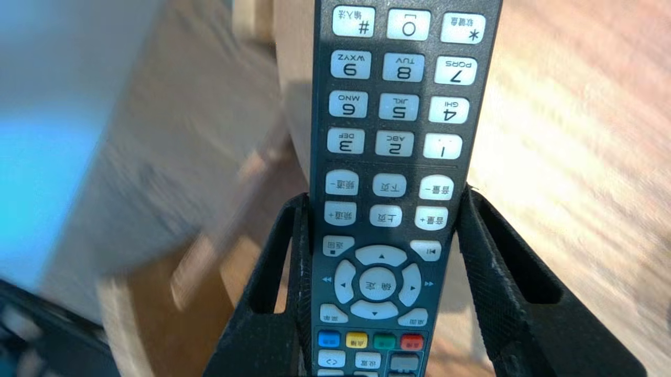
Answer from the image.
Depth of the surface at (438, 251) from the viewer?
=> Approx. 105 mm
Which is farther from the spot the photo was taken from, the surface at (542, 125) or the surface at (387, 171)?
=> The surface at (542, 125)
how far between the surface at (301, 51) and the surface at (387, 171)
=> Approx. 92 mm
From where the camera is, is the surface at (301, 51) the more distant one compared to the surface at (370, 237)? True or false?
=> True
